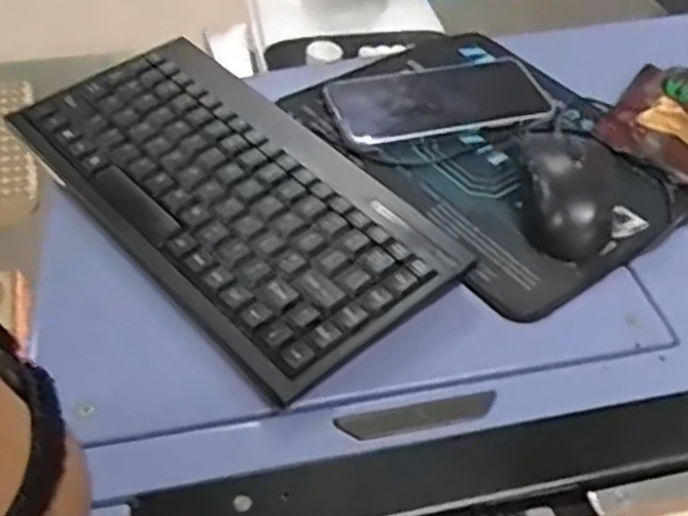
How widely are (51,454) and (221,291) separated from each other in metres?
0.270

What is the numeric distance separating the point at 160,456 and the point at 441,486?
0.137 metres

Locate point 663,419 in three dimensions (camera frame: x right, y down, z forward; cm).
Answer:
(16.9, 8.6, 42.8)

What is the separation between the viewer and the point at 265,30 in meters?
1.119

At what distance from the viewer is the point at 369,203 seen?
0.484 meters

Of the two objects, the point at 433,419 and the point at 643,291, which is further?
the point at 643,291

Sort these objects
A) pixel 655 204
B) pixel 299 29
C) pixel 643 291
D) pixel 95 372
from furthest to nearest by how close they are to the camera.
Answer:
pixel 299 29 → pixel 655 204 → pixel 643 291 → pixel 95 372

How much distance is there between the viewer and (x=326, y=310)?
43.1 cm

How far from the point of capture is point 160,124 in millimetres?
529

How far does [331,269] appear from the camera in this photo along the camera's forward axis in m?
0.452

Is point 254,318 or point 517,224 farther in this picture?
point 517,224

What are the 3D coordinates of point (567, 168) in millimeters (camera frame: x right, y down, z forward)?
(143, -58, 521)

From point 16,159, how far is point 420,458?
0.678 metres

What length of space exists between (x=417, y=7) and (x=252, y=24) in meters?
0.232

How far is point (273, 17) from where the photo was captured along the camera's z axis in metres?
1.132

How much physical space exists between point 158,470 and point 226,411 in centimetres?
4.5

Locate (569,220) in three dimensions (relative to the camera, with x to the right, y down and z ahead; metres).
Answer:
(0.140, -0.023, 0.504)

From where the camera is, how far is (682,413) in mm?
432

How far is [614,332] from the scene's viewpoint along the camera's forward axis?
1.519 ft

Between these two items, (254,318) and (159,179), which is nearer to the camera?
(254,318)

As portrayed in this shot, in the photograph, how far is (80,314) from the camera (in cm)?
43.5

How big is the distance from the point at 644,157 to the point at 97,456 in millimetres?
409

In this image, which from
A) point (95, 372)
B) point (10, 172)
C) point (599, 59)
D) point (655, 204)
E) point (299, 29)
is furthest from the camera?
point (299, 29)
